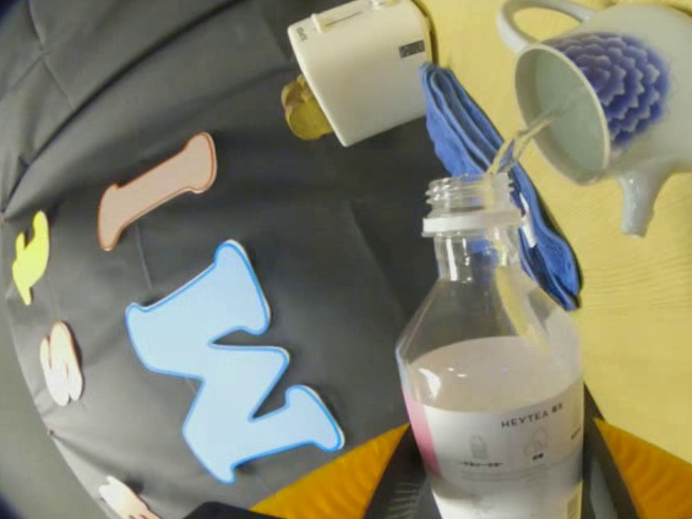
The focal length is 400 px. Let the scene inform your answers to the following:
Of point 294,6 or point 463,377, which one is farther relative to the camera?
point 294,6

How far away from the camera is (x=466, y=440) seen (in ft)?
0.299

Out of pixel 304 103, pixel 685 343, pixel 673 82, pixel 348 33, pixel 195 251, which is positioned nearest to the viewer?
pixel 673 82

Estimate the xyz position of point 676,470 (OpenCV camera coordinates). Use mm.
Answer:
(83, 70, 64)

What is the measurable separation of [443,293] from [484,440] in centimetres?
4.9

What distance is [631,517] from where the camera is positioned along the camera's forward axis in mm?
53

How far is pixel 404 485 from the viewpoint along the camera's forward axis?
0.103m

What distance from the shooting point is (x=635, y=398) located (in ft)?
0.982

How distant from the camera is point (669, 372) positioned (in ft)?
0.713

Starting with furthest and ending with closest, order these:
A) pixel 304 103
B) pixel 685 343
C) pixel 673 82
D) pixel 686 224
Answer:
pixel 304 103 → pixel 685 343 → pixel 686 224 → pixel 673 82

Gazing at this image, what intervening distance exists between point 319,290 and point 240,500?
427 mm

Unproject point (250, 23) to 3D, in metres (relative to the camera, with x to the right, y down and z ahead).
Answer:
(-0.209, -0.437, 0.548)

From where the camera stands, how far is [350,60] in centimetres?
38.3

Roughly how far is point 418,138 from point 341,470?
0.539 m

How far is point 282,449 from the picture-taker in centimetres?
51.5

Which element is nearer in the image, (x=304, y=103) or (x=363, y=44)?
(x=363, y=44)

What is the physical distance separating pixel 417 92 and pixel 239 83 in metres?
0.293

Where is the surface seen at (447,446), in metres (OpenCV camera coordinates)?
(0.024, 0.060, 0.096)

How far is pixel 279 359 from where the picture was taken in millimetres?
537

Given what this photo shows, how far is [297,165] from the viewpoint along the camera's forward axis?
567 mm

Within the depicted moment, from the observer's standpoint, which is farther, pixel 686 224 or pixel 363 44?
pixel 363 44

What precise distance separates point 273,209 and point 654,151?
1.733 feet

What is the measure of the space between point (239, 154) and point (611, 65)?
0.566 m
